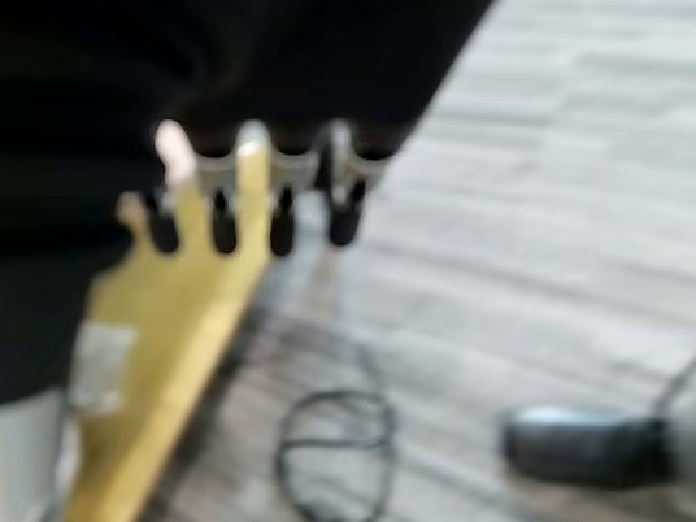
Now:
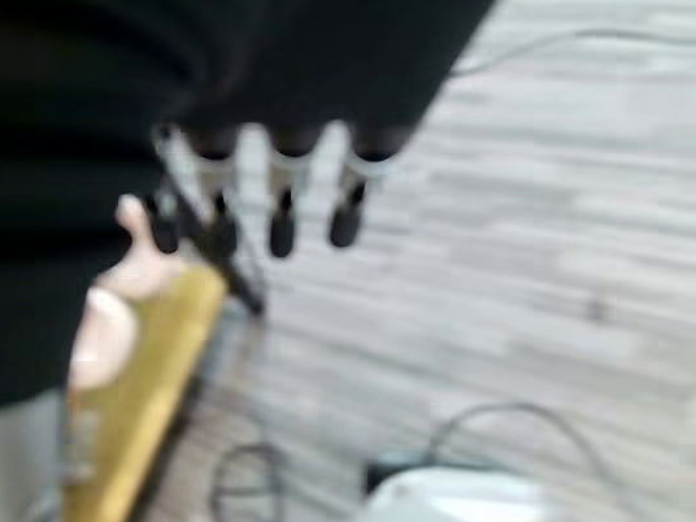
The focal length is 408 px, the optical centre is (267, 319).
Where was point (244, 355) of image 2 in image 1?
[322, 277]
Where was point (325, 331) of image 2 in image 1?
[434, 248]
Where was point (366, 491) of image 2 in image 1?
[505, 456]
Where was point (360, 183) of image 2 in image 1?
on the gripper
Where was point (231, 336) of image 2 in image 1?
[304, 255]
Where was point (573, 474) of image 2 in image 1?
out of view
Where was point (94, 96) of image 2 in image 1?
on the gripper
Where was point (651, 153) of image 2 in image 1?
out of view
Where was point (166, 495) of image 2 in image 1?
[213, 451]
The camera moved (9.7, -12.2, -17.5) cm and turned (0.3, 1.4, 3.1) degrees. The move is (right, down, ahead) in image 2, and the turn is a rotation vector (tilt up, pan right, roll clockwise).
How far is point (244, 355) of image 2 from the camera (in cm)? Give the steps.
In image 1: (322, 277)
Lens distortion: small
Corrected for the turn = (322, 277) rotated by (-0.3, -1.4, -3.1) degrees = (310, 277)
Shift in y = 277 − 355 = -78 px
Pixels from centre = 277 − 319 = -42 px
Depth = (focal length × move down − pixels from centre × move ahead) ÷ shift = (408 × (-12.2) − (-42) × (-17.5)) ÷ (-78) = (-4977.6 − 735) ÷ (-78) = -5712.6 ÷ (-78) = 73.2 cm
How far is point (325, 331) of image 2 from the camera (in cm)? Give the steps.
In image 1: (434, 248)
Lens distortion: small
Corrected for the turn = (434, 248) rotated by (-0.3, -1.4, -3.1) degrees = (418, 242)
Shift in x = 418 − 325 = 93 px
Pixels from centre = 418 − 267 = 151 px
Depth = (focal length × move right − pixels from centre × move ahead) ÷ shift = (408 × 9.7 − 151 × (-17.5)) ÷ 93 = (3957.6 − (-2642.5)) ÷ 93 = 6600.1 ÷ 93 = 71.0 cm
